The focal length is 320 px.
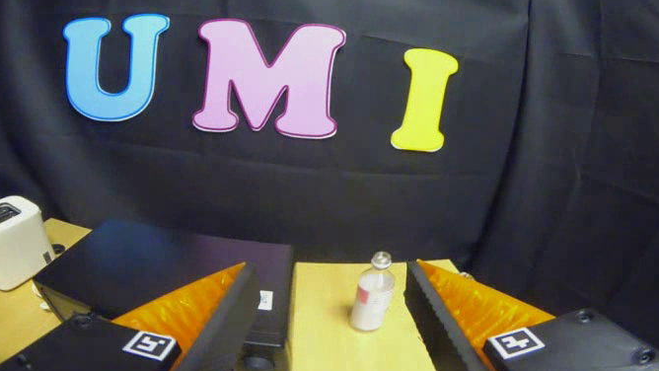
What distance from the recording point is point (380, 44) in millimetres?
775

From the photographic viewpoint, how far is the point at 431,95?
84.9 centimetres

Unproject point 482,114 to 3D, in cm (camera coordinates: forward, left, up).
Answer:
(89.9, -47.7, 23.6)

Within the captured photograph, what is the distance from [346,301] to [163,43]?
0.827 m

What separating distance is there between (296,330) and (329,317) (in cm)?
7.0

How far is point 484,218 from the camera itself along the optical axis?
1.050 meters

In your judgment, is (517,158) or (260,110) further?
(517,158)

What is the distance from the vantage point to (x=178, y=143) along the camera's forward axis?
2.614 feet

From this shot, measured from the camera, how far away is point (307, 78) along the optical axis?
78.1cm

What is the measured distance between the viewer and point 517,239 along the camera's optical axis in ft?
3.162

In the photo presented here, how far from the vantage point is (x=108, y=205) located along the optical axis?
83.1 centimetres

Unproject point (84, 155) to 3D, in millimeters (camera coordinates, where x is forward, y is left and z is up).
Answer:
(761, 731, 67)

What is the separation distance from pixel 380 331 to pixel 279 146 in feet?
1.868

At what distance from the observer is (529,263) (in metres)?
0.932

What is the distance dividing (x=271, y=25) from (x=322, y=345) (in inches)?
32.18

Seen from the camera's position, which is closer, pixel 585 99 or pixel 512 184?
pixel 585 99
